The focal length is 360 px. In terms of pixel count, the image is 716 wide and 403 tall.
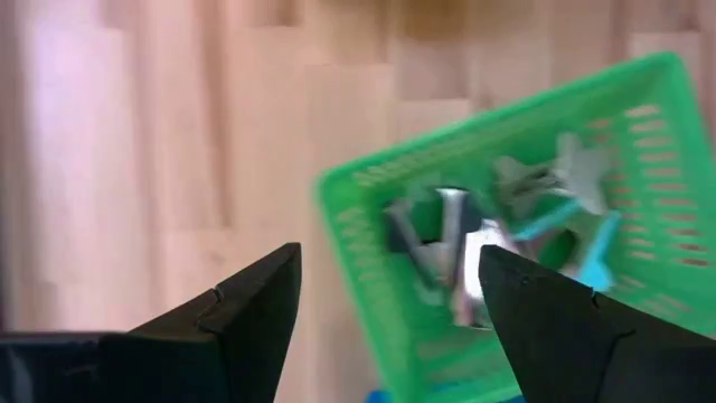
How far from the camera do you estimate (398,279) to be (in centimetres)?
19.8

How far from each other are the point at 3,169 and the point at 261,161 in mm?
150

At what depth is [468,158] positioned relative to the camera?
19.5cm

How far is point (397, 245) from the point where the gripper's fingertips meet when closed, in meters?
0.085

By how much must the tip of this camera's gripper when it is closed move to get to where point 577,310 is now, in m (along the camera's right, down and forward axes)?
(0.030, 0.001, -0.043)

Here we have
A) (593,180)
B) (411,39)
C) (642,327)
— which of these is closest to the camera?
(642,327)

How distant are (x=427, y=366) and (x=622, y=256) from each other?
0.390ft

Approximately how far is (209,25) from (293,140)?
0.079 m

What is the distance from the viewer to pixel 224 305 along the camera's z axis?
0.069 meters

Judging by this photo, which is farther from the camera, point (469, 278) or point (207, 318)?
point (469, 278)

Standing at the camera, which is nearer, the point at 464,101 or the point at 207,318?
the point at 207,318

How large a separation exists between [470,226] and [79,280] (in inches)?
8.74

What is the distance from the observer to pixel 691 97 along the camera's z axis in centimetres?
14.0

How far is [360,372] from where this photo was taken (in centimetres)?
20.6

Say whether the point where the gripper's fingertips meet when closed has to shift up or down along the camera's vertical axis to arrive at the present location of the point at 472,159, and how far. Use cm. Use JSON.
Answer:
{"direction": "up", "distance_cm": 4.3}

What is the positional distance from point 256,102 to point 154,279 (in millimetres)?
117

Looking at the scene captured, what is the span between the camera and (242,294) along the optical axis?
7.3 cm

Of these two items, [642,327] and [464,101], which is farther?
[464,101]

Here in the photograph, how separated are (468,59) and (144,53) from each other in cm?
17.9

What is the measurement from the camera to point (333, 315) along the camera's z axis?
20.5 centimetres

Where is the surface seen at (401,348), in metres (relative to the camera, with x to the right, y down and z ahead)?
(0.019, 0.070, 0.175)

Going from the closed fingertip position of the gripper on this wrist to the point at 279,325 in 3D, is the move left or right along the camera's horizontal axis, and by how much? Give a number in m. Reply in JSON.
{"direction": "left", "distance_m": 0.029}

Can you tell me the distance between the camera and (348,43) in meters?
0.197

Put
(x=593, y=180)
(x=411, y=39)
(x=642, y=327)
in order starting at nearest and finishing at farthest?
(x=642, y=327), (x=593, y=180), (x=411, y=39)

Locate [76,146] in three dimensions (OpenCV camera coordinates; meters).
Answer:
(-0.162, -0.034, 0.204)

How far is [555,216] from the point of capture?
0.186m

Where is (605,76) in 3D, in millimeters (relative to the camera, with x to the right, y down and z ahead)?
(108, -57, 158)
